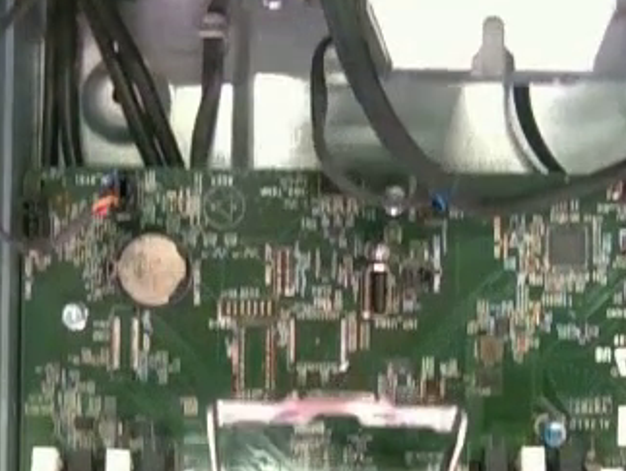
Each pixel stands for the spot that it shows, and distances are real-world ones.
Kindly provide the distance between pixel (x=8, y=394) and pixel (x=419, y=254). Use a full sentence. A string stretched from pixel (x=8, y=394) to pixel (x=419, y=254) would measure 12.9 cm.
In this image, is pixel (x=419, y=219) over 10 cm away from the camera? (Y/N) Y
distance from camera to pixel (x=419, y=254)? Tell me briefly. The camera sees pixel (x=419, y=254) at a depth of 23.2 cm.
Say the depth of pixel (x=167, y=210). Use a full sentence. Seen from the camera, pixel (x=167, y=210) lies at a depth of 23.1 cm.
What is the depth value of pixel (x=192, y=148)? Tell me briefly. The z-distance from the camera to pixel (x=192, y=148) is 24.3 cm.
